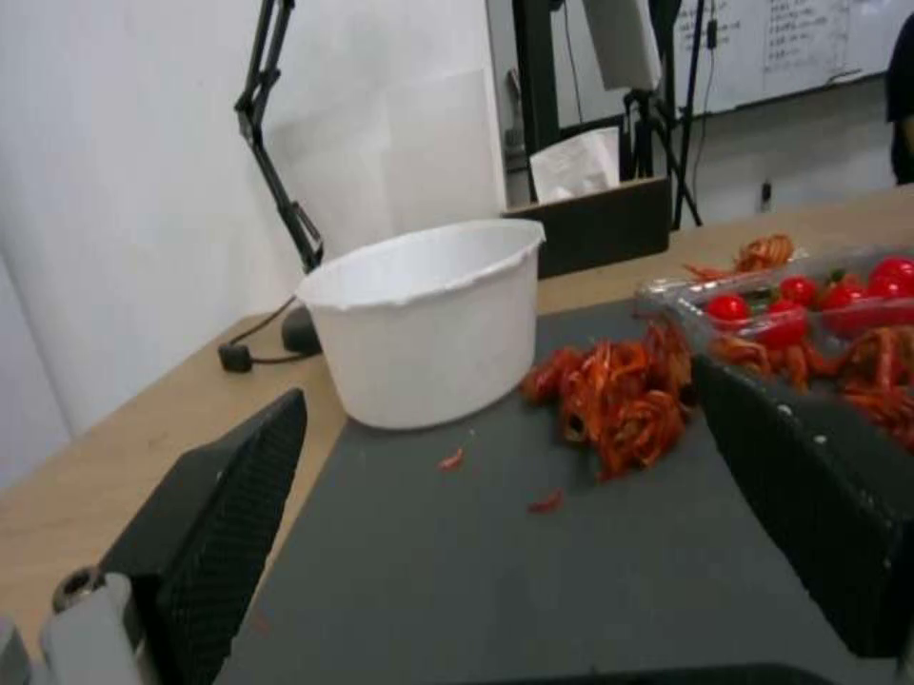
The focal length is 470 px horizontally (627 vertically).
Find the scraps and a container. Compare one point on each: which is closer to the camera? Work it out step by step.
Scraps: at (618, 399), depth ~ 31.1 cm
Container: at (809, 295), depth ~ 37.4 cm
Compare the depths: 31.1 < 37.4
Closer: scraps
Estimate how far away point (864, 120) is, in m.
2.457
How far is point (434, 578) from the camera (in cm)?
26.0
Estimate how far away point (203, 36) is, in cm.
74.0
